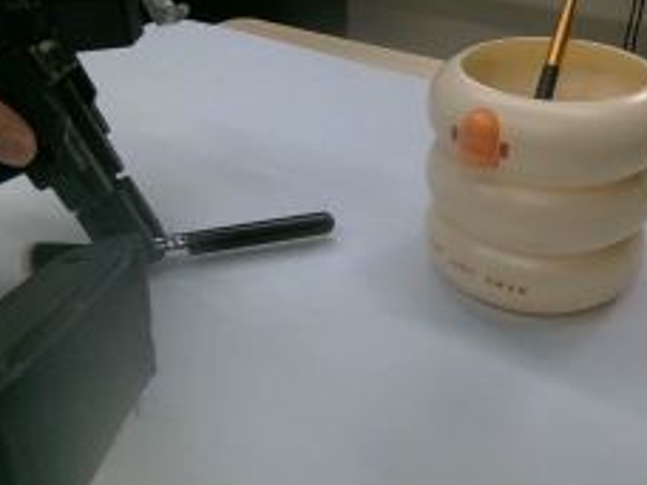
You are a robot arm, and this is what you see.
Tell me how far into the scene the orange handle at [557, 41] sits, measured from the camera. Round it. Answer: 27 cm
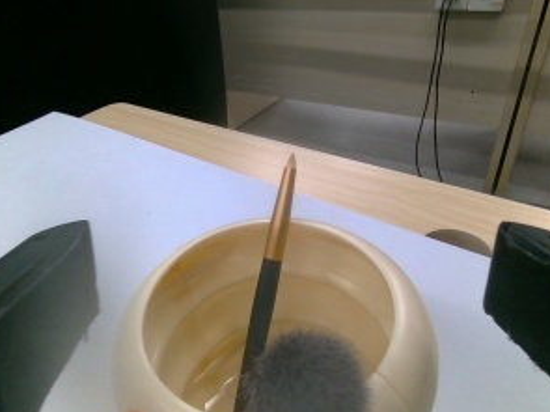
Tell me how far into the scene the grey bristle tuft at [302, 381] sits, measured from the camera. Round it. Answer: 8 cm
